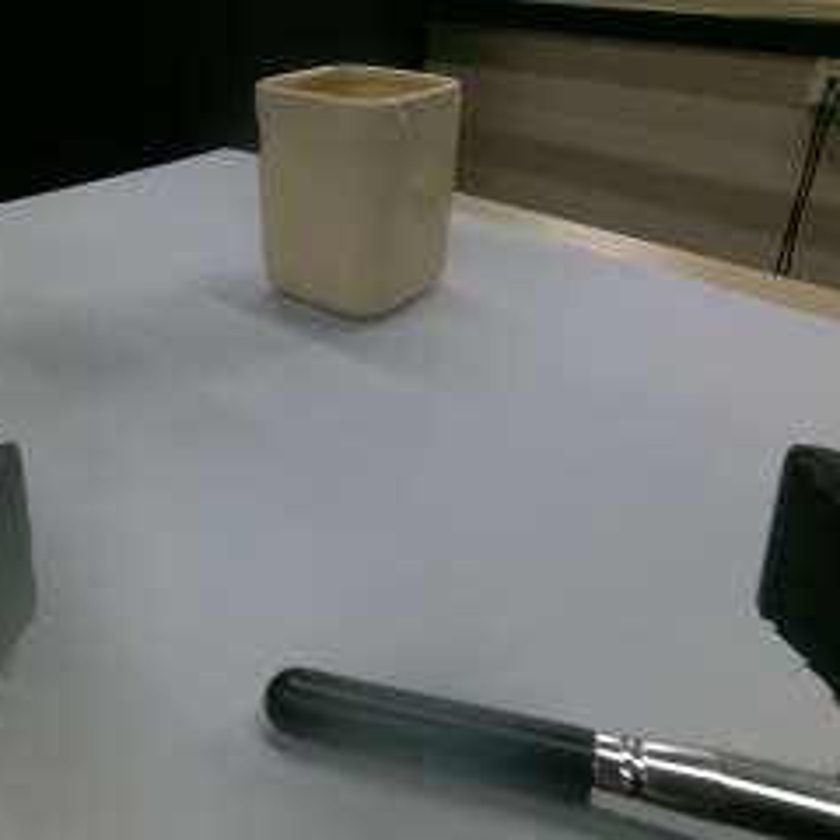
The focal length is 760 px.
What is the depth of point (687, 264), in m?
0.511
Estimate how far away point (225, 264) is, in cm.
45.7
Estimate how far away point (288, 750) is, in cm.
19.0
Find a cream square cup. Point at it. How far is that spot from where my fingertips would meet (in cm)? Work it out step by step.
Where the fingertips would meet: pixel (384, 463), depth: about 11.2 cm
Cream square cup: pixel (358, 124), depth: about 33.3 cm
Ahead = object depth - fingertip depth = 33.3 - 11.2 = 22.1 cm
Right of the fingertips: about 0.6 cm
Down from the fingertips: about -13.6 cm
Total distance = sqrt(ahead^2 + right^2 + down^2) = sqrt(22.1^2 + 0.6^2 + (-13.6)^2) = 26.0 cm
